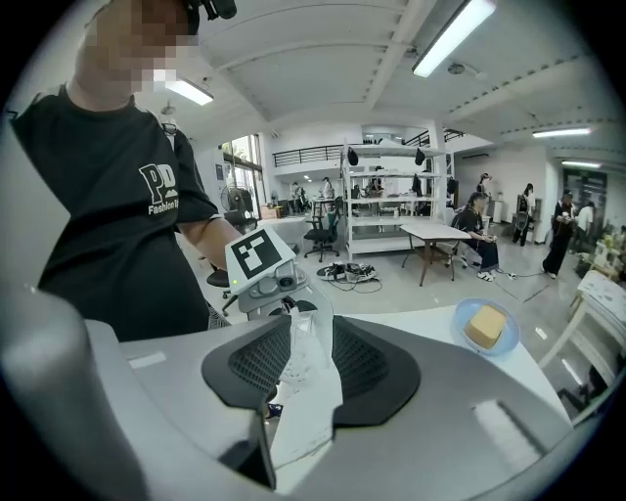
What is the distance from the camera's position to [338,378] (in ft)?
0.92

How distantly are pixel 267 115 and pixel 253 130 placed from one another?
46.1 cm

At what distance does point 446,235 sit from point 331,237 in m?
1.74

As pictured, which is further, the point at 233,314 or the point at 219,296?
the point at 219,296

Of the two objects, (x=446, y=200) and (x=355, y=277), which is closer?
(x=355, y=277)

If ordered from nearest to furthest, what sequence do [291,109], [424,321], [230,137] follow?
[424,321], [291,109], [230,137]

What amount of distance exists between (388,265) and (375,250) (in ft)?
1.21

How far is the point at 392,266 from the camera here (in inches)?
85.20

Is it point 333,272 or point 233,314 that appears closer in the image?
point 233,314

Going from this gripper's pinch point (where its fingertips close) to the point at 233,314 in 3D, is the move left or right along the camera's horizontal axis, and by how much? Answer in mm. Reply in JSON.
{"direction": "left", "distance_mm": 920}

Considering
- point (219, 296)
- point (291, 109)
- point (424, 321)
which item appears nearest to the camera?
point (424, 321)

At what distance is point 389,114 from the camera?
7.354 ft

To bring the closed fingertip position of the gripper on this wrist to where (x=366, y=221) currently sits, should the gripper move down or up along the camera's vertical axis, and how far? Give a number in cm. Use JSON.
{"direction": "up", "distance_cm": 43.7}

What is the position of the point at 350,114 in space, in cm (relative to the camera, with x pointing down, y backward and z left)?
(-275.3, -249.7, -78.7)

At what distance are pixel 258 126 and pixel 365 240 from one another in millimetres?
3139

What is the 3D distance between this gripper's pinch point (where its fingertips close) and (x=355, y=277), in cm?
189.3

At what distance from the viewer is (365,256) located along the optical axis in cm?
261.7

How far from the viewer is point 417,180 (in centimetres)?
198.3

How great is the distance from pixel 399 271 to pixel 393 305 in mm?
769

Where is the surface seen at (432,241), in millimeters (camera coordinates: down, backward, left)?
(-35, -1348, -1291)

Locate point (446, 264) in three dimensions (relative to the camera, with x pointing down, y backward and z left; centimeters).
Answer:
(33.1, -191.9, -216.5)

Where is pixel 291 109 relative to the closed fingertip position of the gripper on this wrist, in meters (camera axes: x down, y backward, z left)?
(-2.571, -2.056, 0.395)

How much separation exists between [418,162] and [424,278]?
1789 mm

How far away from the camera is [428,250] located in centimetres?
150.1

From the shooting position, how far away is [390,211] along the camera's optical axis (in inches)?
114.25

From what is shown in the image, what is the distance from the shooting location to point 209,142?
7.902 ft

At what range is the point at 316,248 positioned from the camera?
3132mm
